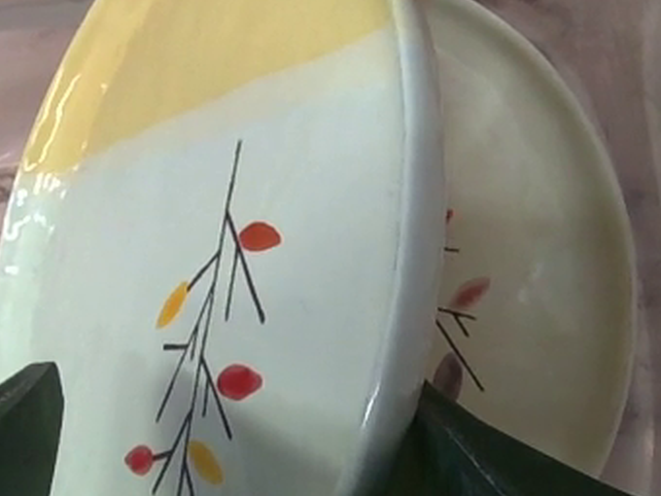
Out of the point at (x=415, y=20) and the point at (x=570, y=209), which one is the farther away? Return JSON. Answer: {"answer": "point at (x=570, y=209)"}
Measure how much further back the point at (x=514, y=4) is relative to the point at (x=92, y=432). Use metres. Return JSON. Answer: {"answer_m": 0.086}
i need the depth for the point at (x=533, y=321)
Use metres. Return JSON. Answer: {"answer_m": 0.210}
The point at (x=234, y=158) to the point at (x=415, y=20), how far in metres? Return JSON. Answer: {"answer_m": 0.057}
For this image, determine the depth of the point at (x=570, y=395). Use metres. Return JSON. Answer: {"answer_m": 0.211}
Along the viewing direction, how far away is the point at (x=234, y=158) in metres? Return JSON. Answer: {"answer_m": 0.174}
